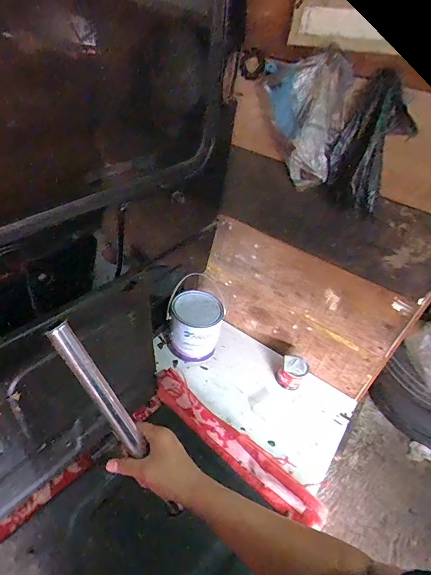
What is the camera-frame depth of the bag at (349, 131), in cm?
69.9
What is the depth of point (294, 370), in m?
0.943
